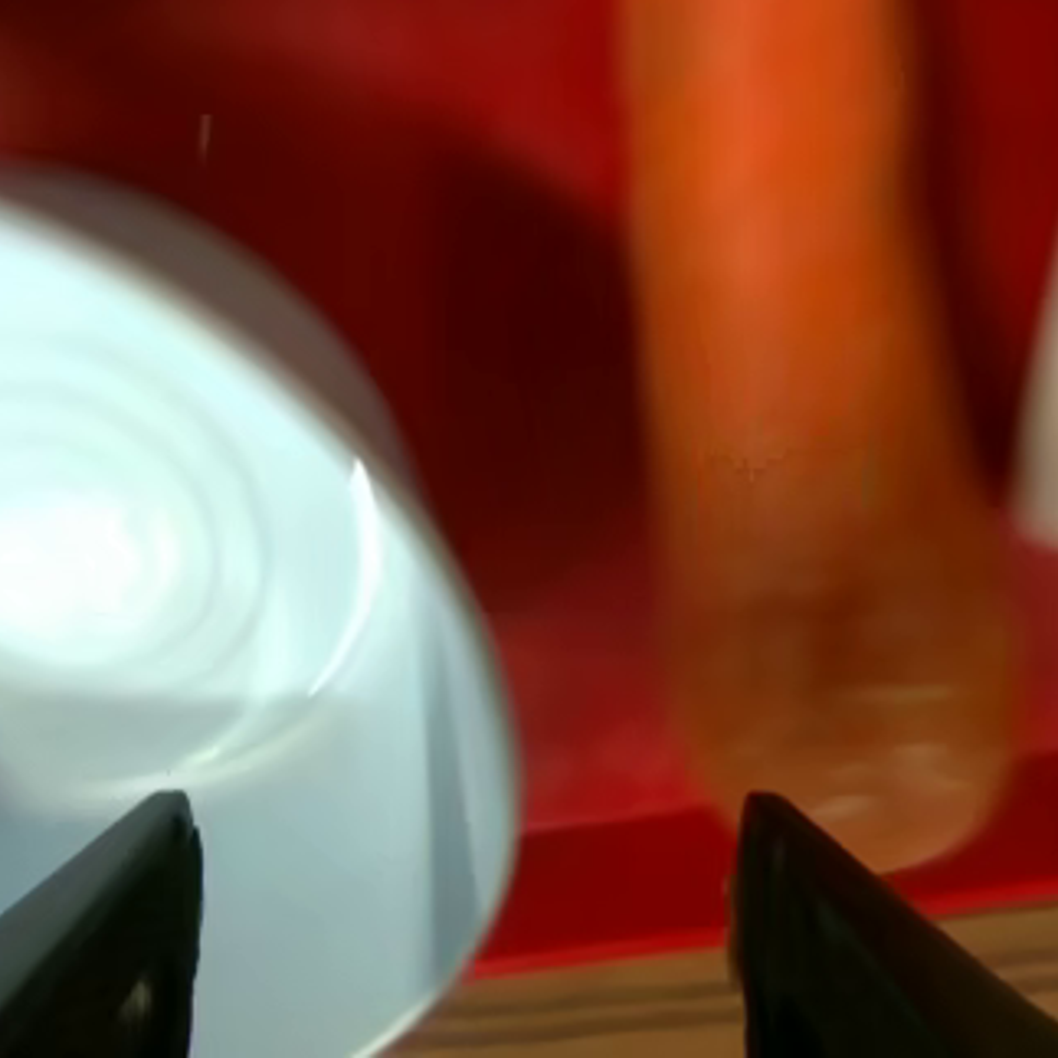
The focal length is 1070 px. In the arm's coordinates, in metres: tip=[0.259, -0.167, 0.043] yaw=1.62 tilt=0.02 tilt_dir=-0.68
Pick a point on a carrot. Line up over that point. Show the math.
Carrot: at (836, 587)
Where the gripper would land: (476, 555)
Gap right in the image ≈ 0.037 m
Gap up in the image ≈ 0.015 m, ignoring height (the point only appears below the landing spot because of the viewpoint)
Image right, in the arm's axes = (cos(yaw), sin(yaw)) = (cos(1.62), sin(1.62)) = (-0.049, 0.999)
Image up, in the arm's axes = (-sin(yaw), cos(yaw)) = (-0.999, -0.049)
Move = gap right × image right + gap up × image up = 0.037 × (-0.049, 0.999) + 0.015 × (-0.999, -0.049) = (-0.017, 0.036) m
Target = tip + move = (0.259, -0.167) + (-0.017, 0.036) = (0.242, -0.131) m
Distance to move = √((-0.017)² + 0.036²) = 0.040 m
Already lined up (within 0.02 m)? 0.040 ≥ 0.02, so no
